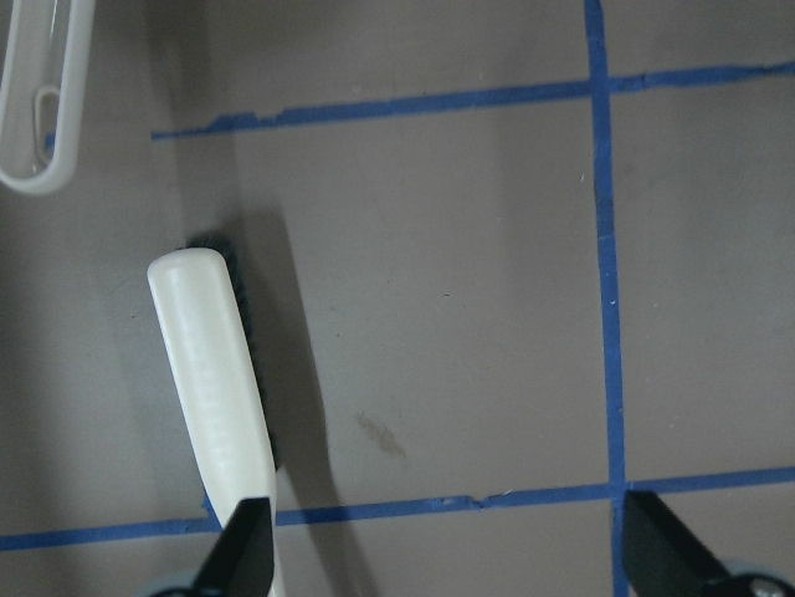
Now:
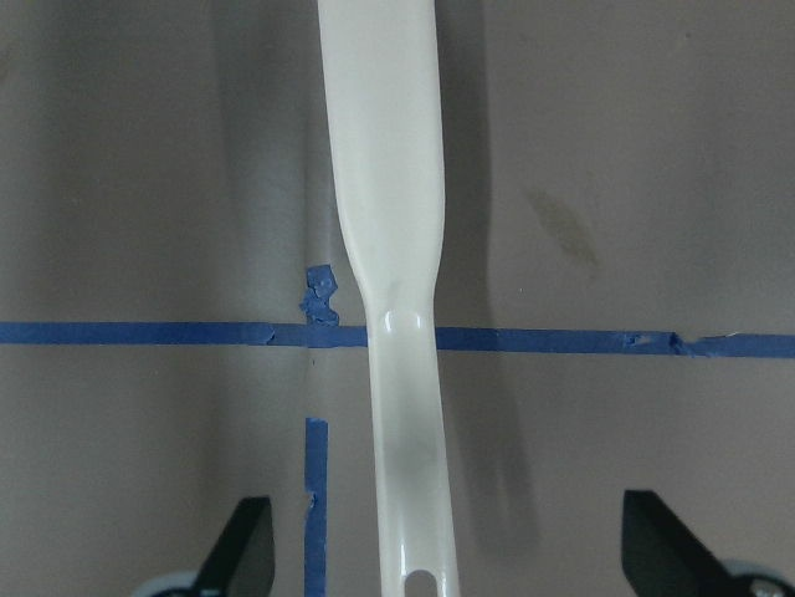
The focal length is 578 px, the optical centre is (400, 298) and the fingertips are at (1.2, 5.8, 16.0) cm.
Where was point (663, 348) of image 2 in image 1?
[462, 506]
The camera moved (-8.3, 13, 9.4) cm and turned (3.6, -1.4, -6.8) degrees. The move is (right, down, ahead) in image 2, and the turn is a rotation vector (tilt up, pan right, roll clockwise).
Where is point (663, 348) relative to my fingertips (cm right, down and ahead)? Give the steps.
Match in image 1: (462, 506)
Lens distortion: small
With the camera's turn undone = (462, 506) rotated by (-3.6, 1.4, 6.8) degrees = (450, 555)
Disparity in x = 450 - 663 = -213 px
Pixels from centre = 450 - 400 = 50 px
Depth = (focal length * move right - pixels from centre * move ahead) / disparity = (578 * (-8.3) - 50 * 9.4) / (-213) = (-4797.4 - 470) / (-213) = -5267.4 / (-213) = 24.7 cm
Right of the camera = (x - centre x) * depth / focal length = (663 - 400) * 24.7 / 578 = 11.2 cm
Down from the camera = (y - centre y) * depth / focal length = (348 - 298) * 24.7 / 578 = 2.1 cm
From the fingertips = (right, down, depth) - fingertips = (11.2, 2.1, 24.7) - (1.2, 5.8, 16.0) = (10.0, -3.7, 8.7) cm
Would closing now pinch that exact spot? no
